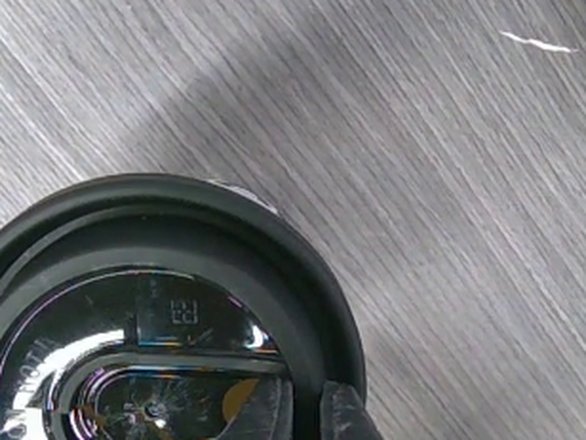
I need the actual distance from point (x=16, y=242) to point (x=560, y=168), not the on-screen one.
A. 18 centimeters
B. 30 centimeters
C. 11 centimeters
A
I need the actual distance from point (x=541, y=439) to point (x=18, y=307), not the on-screen one.
A. 38 centimeters
B. 21 centimeters
B
I need the actual distance from point (x=265, y=427) to point (x=411, y=84), not the on-screen one.
A. 17 centimeters
B. 9 centimeters
A
Pick the nearer of point (x=265, y=427) and point (x=18, y=307).
A. point (x=18, y=307)
B. point (x=265, y=427)
B
